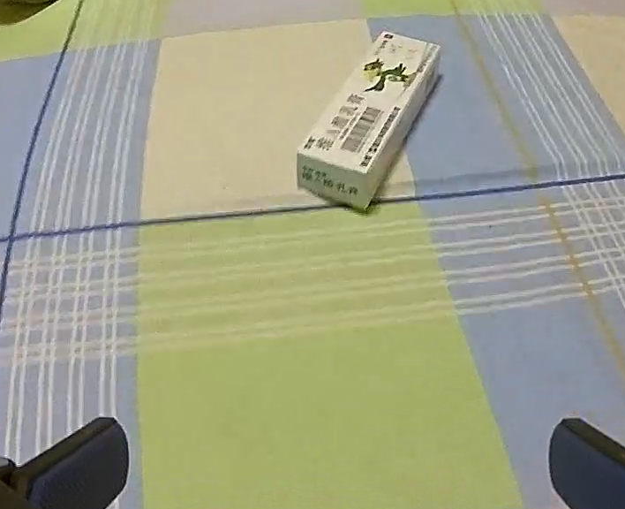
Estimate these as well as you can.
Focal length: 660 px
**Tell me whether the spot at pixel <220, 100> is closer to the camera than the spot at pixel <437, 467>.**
no

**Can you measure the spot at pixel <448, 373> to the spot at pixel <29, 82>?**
Approximately 329 mm.

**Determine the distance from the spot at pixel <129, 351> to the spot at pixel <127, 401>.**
About 25 mm.

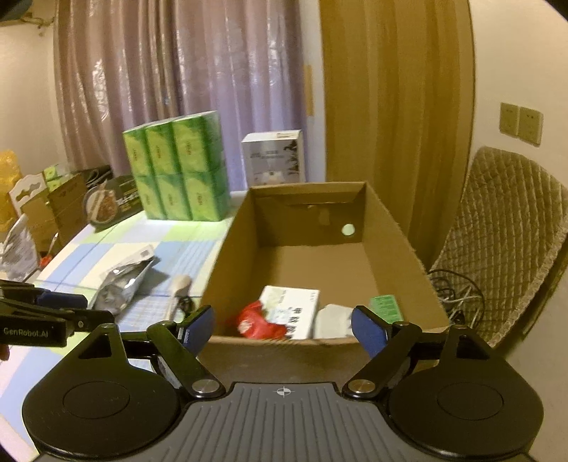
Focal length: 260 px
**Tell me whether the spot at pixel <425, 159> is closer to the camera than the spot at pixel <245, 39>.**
yes

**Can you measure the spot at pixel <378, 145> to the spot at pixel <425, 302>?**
Approximately 616 mm.

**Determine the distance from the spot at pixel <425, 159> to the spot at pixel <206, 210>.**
About 669 mm.

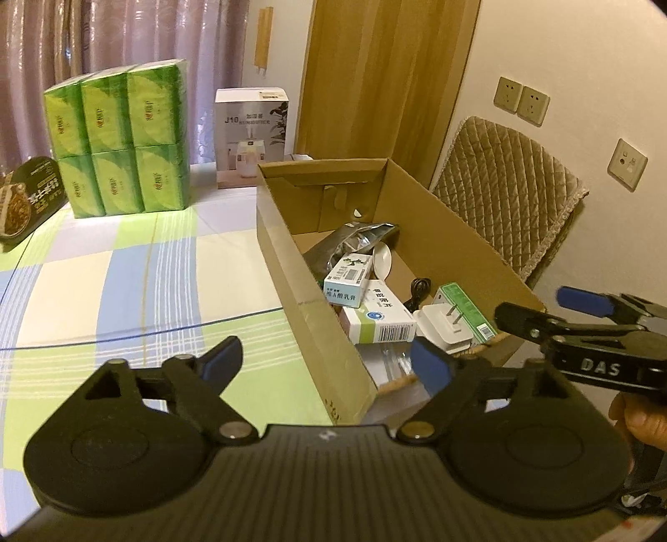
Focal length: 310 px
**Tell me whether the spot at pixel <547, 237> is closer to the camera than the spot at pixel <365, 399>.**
no

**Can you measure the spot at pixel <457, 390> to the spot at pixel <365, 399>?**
Approximately 132 mm.

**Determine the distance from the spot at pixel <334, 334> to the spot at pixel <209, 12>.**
About 1427 mm.

